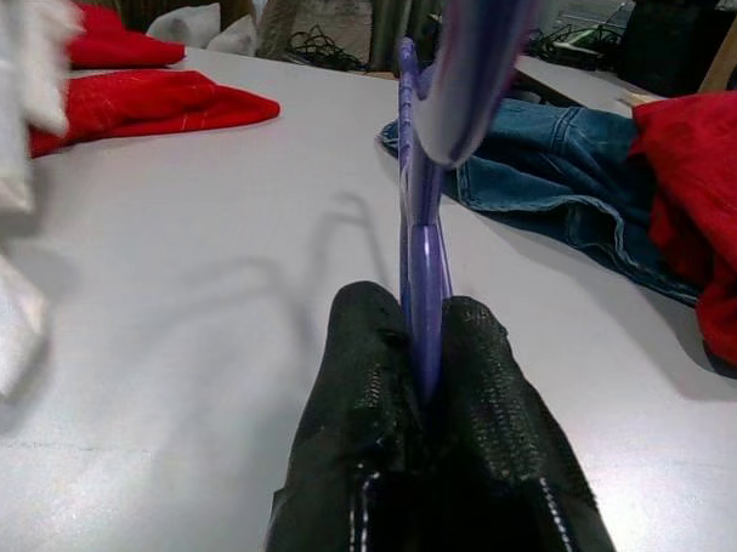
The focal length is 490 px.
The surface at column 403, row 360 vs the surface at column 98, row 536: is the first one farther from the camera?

no

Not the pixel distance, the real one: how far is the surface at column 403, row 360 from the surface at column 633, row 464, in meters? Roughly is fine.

around 0.16 m

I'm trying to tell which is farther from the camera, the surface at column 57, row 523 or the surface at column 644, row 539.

the surface at column 644, row 539

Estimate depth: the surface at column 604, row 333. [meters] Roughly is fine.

around 0.25 m

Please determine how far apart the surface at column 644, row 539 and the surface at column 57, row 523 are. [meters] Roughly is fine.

around 0.17 m

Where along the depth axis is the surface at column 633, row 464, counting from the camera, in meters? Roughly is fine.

around 0.18 m

